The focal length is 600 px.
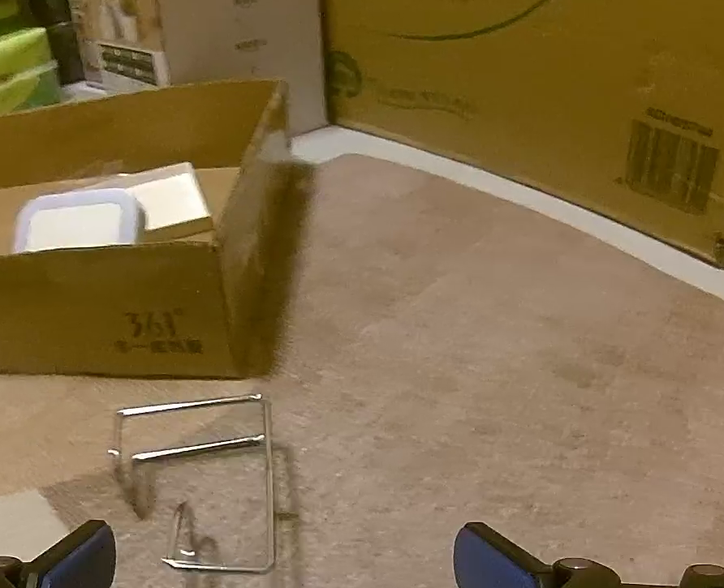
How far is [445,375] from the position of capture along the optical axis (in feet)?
0.808

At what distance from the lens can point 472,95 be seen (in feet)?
1.264

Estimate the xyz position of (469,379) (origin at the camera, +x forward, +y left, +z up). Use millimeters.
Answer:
(245, -44, -34)

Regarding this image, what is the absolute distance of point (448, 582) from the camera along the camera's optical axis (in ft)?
0.559

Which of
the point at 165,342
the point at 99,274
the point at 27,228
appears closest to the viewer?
the point at 99,274

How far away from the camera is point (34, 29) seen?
0.551 metres

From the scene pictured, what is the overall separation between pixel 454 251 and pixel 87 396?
19.9 cm

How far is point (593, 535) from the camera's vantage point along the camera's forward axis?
18.2cm

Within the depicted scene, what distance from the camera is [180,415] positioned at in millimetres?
227

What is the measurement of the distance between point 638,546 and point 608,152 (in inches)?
9.43

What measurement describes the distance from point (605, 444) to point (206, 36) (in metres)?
0.340

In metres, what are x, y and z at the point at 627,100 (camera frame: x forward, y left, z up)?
(0.314, -0.153, 0.114)

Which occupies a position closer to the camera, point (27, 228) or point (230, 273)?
point (230, 273)

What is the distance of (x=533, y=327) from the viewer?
27.2 cm

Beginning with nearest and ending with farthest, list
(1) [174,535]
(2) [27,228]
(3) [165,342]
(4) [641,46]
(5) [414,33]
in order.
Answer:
(1) [174,535]
(3) [165,342]
(2) [27,228]
(4) [641,46]
(5) [414,33]

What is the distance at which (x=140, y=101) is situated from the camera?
376mm

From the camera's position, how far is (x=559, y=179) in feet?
1.218

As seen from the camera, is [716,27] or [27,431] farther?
[716,27]

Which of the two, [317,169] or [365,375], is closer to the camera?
[365,375]

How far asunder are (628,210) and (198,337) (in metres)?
0.264

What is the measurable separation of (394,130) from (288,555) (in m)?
0.342

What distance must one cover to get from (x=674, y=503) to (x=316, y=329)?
16.7 cm

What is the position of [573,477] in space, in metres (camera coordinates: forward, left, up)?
(0.203, -0.078, -0.063)
